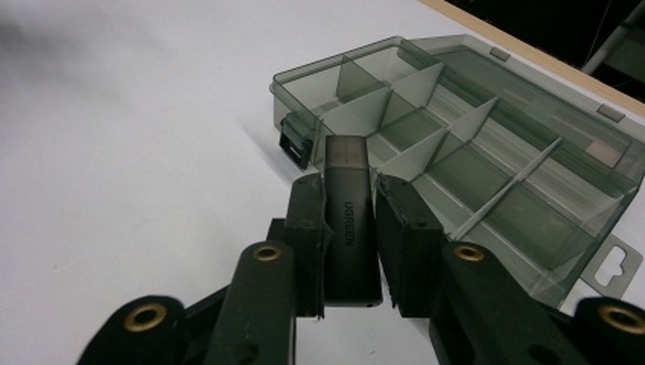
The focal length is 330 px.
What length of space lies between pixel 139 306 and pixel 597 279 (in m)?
0.242

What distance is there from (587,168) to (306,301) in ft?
0.736

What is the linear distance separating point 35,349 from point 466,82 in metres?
0.294

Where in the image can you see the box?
(464,143)

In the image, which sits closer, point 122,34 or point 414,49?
point 414,49

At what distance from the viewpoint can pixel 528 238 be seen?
197 millimetres

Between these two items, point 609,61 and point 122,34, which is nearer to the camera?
point 122,34

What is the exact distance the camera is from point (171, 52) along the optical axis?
290mm

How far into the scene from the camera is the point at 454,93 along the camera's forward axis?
26.2 centimetres

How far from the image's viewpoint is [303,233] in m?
0.070

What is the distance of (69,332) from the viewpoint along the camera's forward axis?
0.144 metres

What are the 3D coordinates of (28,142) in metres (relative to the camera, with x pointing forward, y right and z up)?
(0.206, -0.185, 0.025)

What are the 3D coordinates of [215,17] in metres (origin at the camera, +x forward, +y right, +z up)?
(0.340, -0.110, 0.170)

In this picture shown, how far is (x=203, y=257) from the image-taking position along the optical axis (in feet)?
0.570

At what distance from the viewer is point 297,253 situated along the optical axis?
7.1 cm

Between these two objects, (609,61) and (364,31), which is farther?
(609,61)

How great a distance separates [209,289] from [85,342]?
54 mm

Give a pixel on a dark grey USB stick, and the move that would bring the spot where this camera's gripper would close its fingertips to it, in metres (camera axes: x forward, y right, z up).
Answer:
(349, 218), offset (-0.022, -0.001, -0.003)

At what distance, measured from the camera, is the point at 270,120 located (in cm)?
24.9
